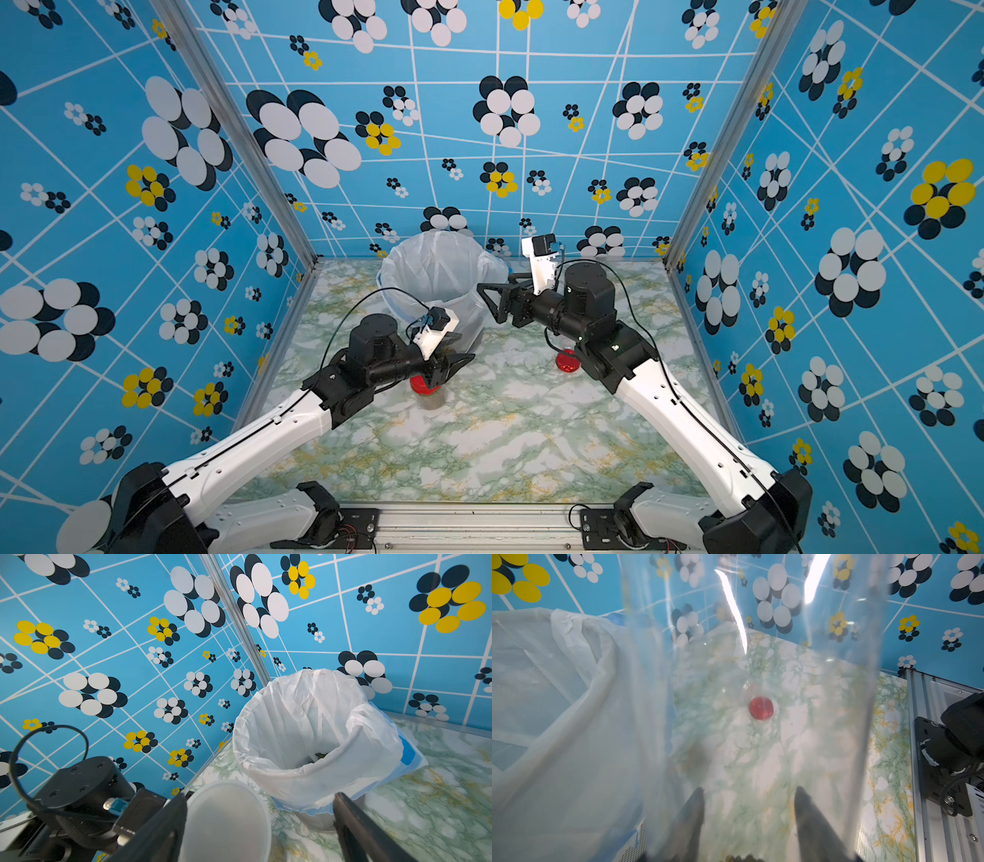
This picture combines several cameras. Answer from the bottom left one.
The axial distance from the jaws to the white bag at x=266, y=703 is 0.296 m.
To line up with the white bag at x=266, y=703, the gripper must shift right.
